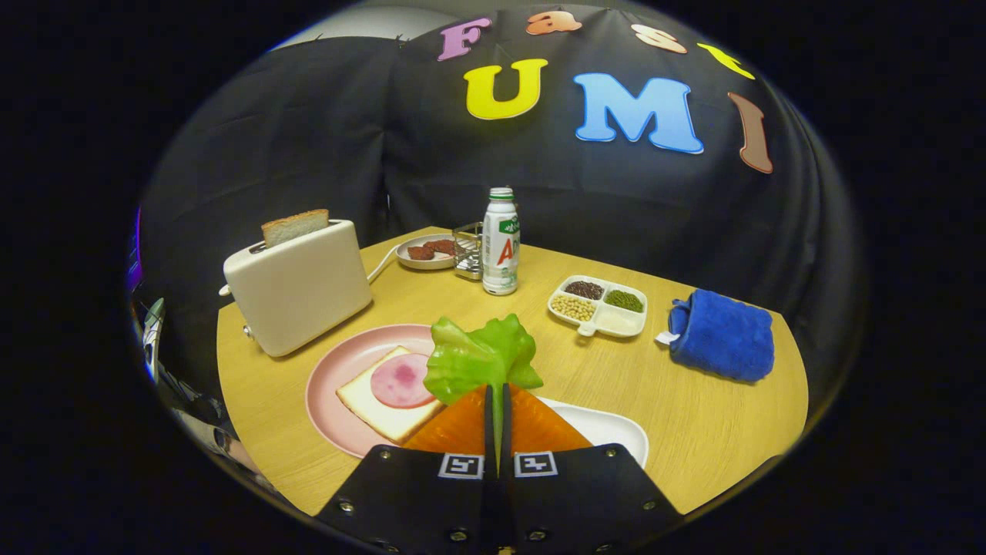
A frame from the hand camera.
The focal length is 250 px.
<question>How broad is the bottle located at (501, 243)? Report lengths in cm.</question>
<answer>Just about 6.2 centimetres.</answer>
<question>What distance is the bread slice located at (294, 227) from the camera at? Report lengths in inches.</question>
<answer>Somewhere near 9.8 inches.</answer>
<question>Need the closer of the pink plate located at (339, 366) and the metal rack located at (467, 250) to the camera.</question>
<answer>Going with the pink plate.</answer>
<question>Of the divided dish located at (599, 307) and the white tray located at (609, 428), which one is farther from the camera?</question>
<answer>It's the divided dish.</answer>
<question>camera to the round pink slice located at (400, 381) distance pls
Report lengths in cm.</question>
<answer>Roughly 22.3 centimetres.</answer>
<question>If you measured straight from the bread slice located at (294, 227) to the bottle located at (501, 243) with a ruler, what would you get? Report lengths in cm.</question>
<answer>About 32.1 centimetres apart.</answer>
